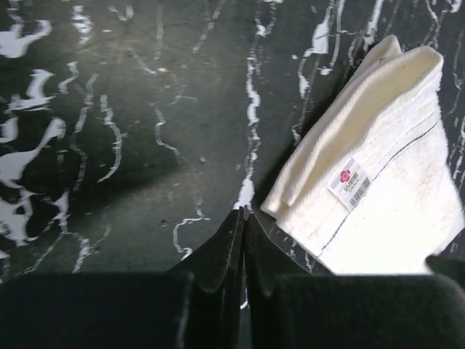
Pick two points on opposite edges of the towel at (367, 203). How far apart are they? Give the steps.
Actual size ≈ 15.9 cm
Endpoints: (322, 263), (439, 108)
Size in the image = √((439 - 322)² + (263 - 108)²) = 194 px
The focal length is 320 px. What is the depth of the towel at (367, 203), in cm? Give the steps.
Depth = focal length × actual size / size in the image = 320 × 15.9 / 194 = 26.2 cm
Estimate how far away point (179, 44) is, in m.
0.148
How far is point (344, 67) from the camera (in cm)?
21.2
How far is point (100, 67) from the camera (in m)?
0.133
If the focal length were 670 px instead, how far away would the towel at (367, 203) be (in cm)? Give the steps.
Depth = focal length × actual size / size in the image = 670 × 15.9 / 194 = 54.9 cm
